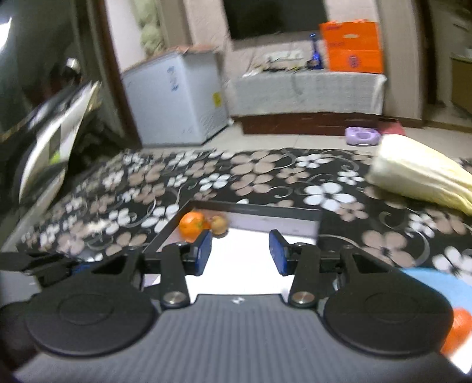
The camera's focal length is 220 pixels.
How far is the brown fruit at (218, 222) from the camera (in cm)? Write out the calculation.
Actual size ≈ 2.5 cm
Endpoints: (218, 215), (220, 234)
Size in pixels = √((220 − 218)² + (234 − 215)²) = 19 px
Depth = focal length × actual size / size in pixels = 220 × 2.5 / 19 = 28.9 cm
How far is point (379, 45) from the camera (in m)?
1.03
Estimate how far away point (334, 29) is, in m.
1.12
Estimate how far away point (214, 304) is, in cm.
5.4
